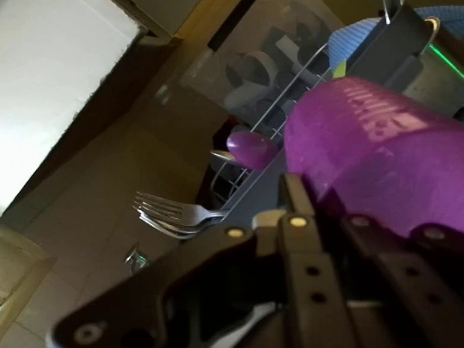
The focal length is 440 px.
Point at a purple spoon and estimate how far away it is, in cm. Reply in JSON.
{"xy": [253, 150], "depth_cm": 40.8}
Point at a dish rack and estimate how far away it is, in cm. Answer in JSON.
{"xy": [259, 188], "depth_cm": 41.6}
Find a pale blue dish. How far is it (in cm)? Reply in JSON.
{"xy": [462, 22], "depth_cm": 53.8}
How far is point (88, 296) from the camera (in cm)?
56.4
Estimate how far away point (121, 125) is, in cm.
125.0
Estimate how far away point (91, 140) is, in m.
1.003
